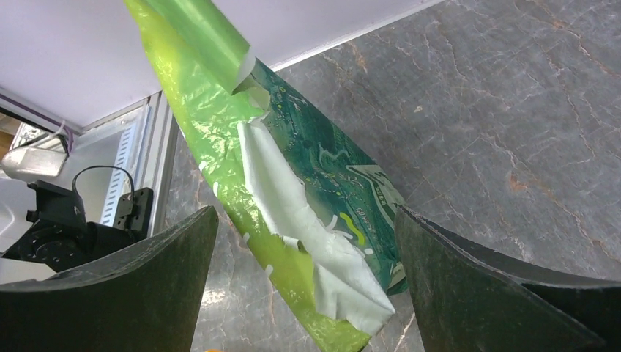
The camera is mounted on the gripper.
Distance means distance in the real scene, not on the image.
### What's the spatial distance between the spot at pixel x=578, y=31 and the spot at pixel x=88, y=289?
17.0 inches

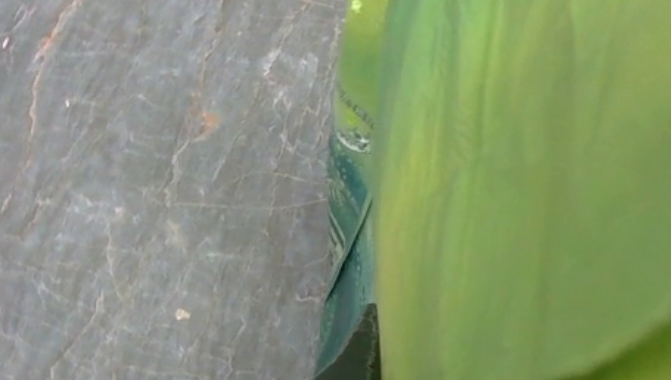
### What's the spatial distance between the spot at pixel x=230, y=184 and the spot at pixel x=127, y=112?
3.8 inches

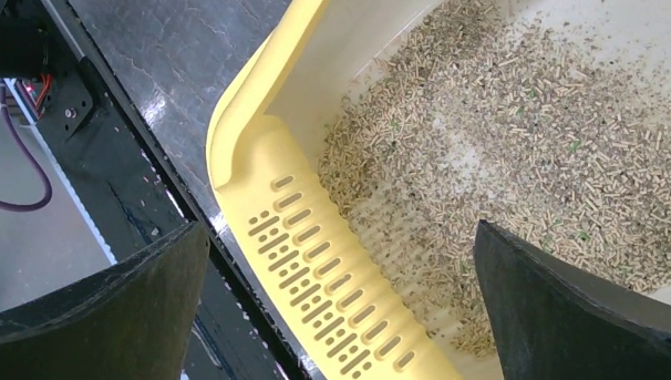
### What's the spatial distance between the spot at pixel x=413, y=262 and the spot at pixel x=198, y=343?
9.9 inches

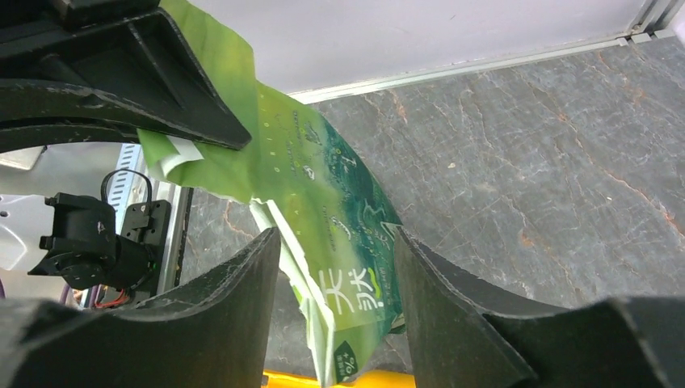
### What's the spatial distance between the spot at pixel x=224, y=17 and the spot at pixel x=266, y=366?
18.5 inches

